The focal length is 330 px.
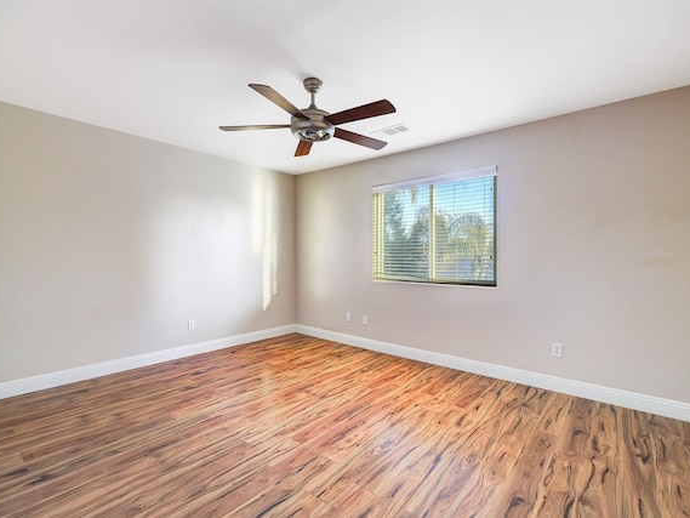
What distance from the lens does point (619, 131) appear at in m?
2.68

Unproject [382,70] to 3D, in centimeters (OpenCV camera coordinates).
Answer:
(27, -133, 233)

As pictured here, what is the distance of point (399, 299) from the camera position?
4140 mm

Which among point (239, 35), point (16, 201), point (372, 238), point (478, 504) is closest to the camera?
point (478, 504)

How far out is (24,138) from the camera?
303 centimetres

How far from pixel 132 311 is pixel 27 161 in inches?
65.5

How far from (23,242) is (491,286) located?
4.44 metres

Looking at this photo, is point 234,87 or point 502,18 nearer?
point 502,18

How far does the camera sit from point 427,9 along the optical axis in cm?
173

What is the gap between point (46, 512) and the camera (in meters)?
1.64

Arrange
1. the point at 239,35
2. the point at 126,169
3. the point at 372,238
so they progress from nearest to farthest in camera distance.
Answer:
1. the point at 239,35
2. the point at 126,169
3. the point at 372,238

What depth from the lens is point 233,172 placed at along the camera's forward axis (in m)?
4.56

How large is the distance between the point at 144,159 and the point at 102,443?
2.85 metres

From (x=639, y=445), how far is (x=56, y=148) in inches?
208

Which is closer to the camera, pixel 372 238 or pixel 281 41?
pixel 281 41

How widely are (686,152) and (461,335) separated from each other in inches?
94.2

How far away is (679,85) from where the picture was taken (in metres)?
2.41

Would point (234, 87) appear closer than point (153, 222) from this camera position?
Yes

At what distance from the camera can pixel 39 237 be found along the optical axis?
311 centimetres

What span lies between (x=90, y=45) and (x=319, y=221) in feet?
10.7

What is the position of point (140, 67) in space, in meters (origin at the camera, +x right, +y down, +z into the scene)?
(-1.42, -1.34, 2.34)

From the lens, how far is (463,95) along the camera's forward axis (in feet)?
8.64

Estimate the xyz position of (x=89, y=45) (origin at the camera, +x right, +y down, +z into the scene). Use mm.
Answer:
(-1591, -1331, 2102)
